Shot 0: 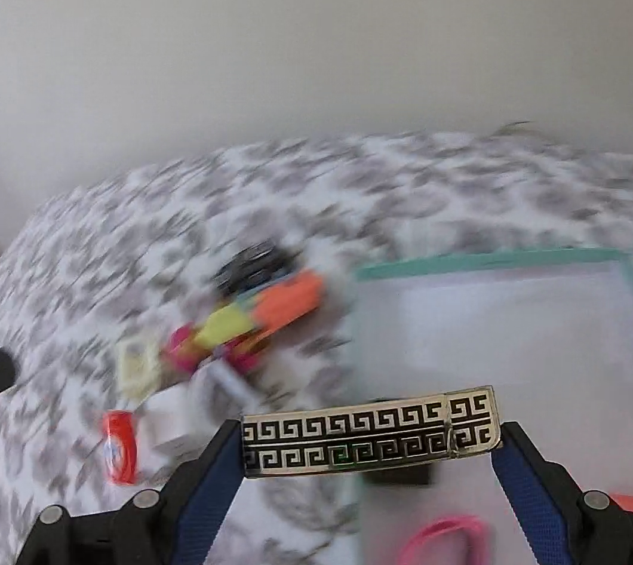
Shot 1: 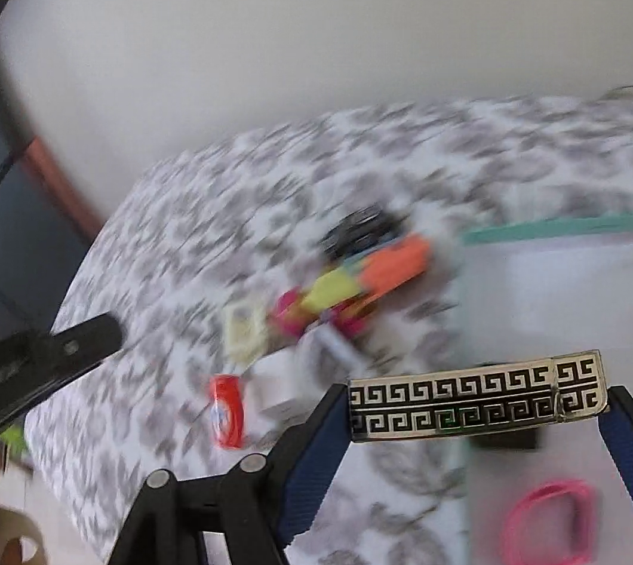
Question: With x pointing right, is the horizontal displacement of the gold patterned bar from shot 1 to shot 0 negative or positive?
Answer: Negative.

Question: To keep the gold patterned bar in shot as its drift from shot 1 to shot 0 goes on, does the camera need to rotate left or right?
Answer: Left.

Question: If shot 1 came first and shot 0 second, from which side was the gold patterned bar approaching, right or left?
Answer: Right.

